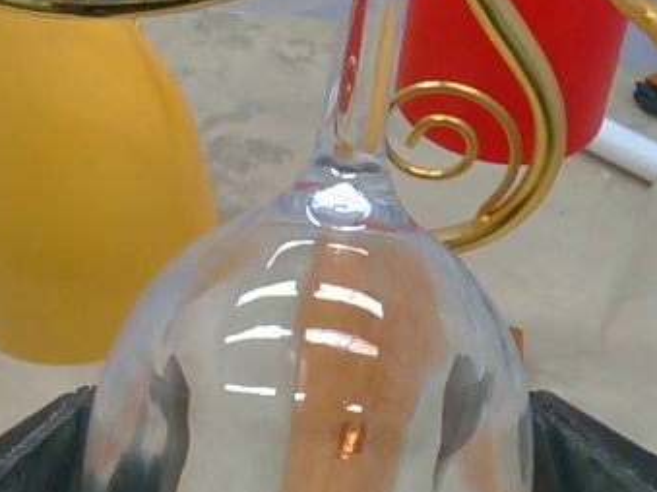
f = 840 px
Query: How far does the point at (539, 353) lie from the point of view of this shot?
Result: Depth: 473 millimeters.
Query: How far does the point at (588, 37) lie from the point of view of this shot?
Result: Depth: 288 millimeters.
Query: How far does the point at (291, 80) lie from the point of view of this shot?
Result: Depth: 646 millimeters.
Query: How far does the point at (90, 246) lie from the point of view of this shot?
Result: Depth: 222 millimeters.
Query: How far does the point at (202, 349) lie from the point of view of this shot?
Result: Depth: 106 millimeters.
Query: How far does the point at (233, 270) lie from the point of view of this shot?
Result: Depth: 113 millimeters.
Query: The point at (264, 177) — depth?
Result: 568 millimeters, roughly.
Query: Distance from the point at (90, 246) to the point at (588, 37)?
Result: Straight line: 181 millimeters.
